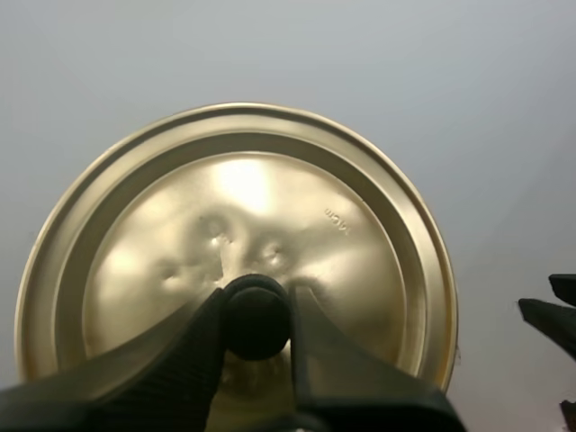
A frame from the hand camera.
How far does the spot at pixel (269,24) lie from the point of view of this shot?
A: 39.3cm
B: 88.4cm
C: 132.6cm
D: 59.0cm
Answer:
A: 39.3cm
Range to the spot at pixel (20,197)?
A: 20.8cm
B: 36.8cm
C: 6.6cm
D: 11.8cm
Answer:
B: 36.8cm
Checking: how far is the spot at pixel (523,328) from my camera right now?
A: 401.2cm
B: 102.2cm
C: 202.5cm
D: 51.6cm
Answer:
D: 51.6cm
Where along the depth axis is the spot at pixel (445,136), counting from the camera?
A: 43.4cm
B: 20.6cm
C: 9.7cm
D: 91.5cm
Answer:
A: 43.4cm
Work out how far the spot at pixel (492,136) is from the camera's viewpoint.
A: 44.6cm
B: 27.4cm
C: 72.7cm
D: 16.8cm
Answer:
A: 44.6cm
